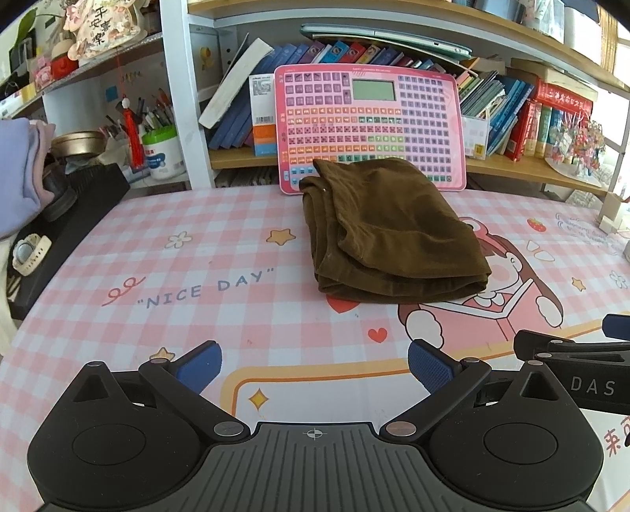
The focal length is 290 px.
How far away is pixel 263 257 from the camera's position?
0.33 metres

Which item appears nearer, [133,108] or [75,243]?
[75,243]

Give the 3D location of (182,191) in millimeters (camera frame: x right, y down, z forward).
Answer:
(-239, -143, 478)

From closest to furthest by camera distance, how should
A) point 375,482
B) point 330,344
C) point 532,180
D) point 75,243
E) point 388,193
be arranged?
point 375,482
point 330,344
point 388,193
point 75,243
point 532,180

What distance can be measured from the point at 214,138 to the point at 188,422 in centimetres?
55.0

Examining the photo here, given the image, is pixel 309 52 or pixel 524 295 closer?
pixel 524 295

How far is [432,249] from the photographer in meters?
0.26

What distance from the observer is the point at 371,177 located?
354mm

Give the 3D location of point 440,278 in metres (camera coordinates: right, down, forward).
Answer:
(0.116, 0.007, 0.258)

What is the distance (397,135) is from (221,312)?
367 mm

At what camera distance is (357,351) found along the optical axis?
23.1cm

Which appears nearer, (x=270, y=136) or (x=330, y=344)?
(x=330, y=344)

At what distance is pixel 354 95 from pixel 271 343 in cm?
38.2

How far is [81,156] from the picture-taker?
17.56 inches

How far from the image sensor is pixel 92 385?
0.217 feet

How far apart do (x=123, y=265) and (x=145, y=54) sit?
56.9cm

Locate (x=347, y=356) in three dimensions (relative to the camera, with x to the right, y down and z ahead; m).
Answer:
(0.025, 0.068, 0.227)

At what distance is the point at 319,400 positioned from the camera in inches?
7.82

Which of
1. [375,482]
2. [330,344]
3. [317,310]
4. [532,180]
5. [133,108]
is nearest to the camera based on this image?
[375,482]

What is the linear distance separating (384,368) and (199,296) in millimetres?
190

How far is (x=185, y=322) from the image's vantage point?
0.839 ft

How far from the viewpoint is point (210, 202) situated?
0.44 metres

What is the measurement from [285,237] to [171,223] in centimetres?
18.5
